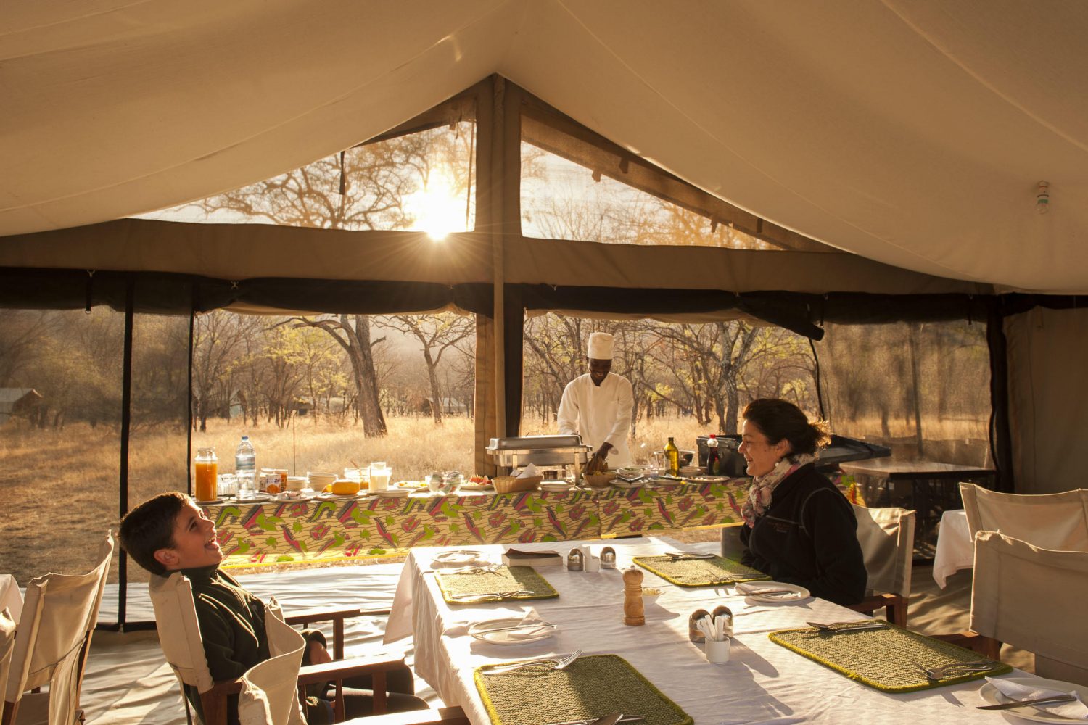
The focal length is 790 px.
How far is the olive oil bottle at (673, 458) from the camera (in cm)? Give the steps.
Endpoints: (670, 436), (673, 476)
True span ≈ 23.6 cm
Apparent span = √((673 - 670)² + (476 - 436)²) = 40 px
Depth = focal length · true span / apparent span = 790 · 23.6 / 40 = 466.1 cm
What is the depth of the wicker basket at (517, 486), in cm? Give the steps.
Endpoints: (493, 484), (542, 480)
True span ≈ 25.7 cm
Apparent span = √((542 - 493)² + (484 - 480)²) = 49 px
Depth = focal length · true span / apparent span = 790 · 25.7 / 49 = 414.3 cm
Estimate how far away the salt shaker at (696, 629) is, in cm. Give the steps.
Endpoints: (700, 608), (694, 642)
True span ≈ 7.3 cm
Apparent span = √((700 - 694)² + (642 - 608)²) = 35 px
Depth = focal length · true span / apparent span = 790 · 7.3 / 35 = 164.8 cm
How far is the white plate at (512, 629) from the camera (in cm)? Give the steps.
Endpoints: (468, 632), (556, 630)
True span ≈ 18.5 cm
Apparent span = √((556 - 468)² + (632 - 630)²) = 88 px
Depth = focal length · true span / apparent span = 790 · 18.5 / 88 = 166.1 cm
